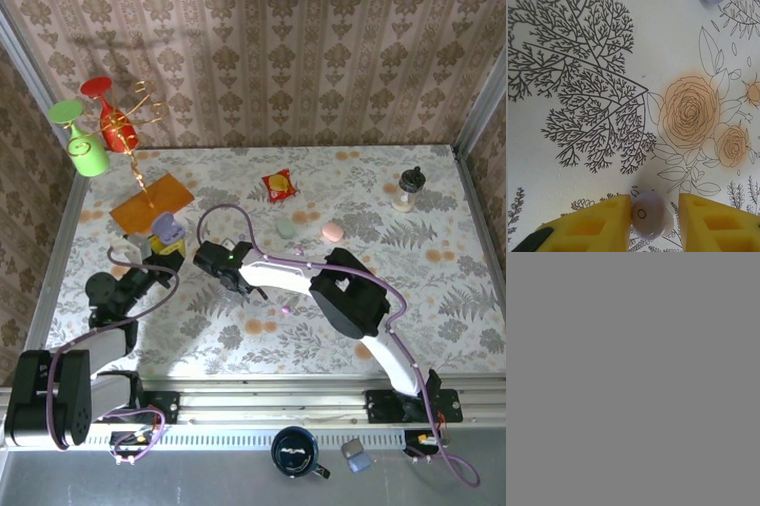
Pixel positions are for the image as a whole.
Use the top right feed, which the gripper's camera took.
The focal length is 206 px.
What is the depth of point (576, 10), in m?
0.076
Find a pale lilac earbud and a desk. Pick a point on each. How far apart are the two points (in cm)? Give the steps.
Pale lilac earbud: pixel (648, 221), depth: about 8.8 cm
Desk: pixel (562, 158), depth: about 8.0 cm
Offset across the image: about 4.4 cm
Depth offset = 8.8 - 8.0 = 0.8 cm
Distance = sqrt(offset across the image^2 + depth offset^2) = sqrt(4.4^2 + 0.8^2) = 4.5 cm
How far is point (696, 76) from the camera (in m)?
0.108
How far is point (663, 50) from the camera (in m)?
0.096
